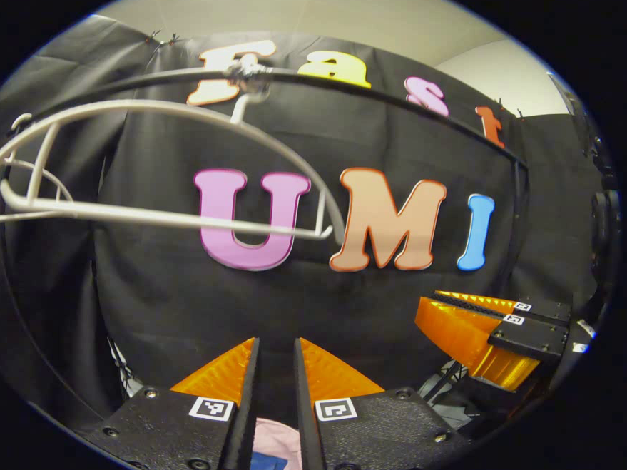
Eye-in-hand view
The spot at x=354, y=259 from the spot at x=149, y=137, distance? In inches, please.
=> Roughly 29.7 inches.
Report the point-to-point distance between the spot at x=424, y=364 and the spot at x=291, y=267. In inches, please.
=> Roughly 23.4 inches.
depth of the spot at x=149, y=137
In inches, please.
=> Roughly 20.3 inches.
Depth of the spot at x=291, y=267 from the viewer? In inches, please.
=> Roughly 23.5 inches.
